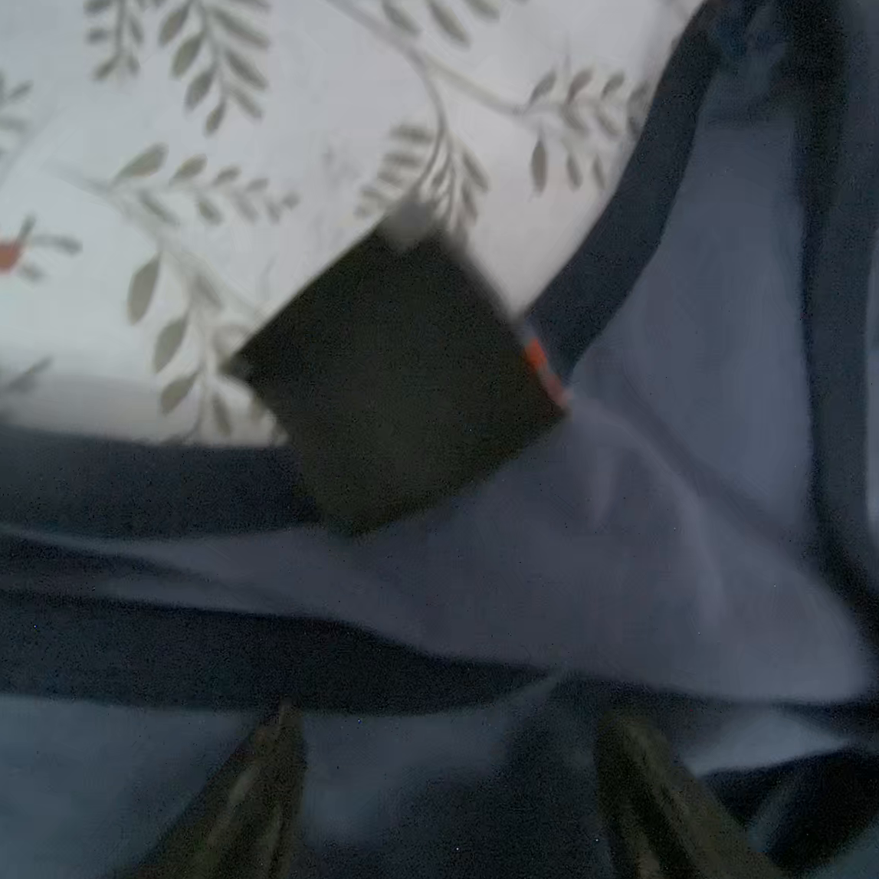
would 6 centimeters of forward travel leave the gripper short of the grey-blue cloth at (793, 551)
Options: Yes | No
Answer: No
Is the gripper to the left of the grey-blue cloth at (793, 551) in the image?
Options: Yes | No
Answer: Yes
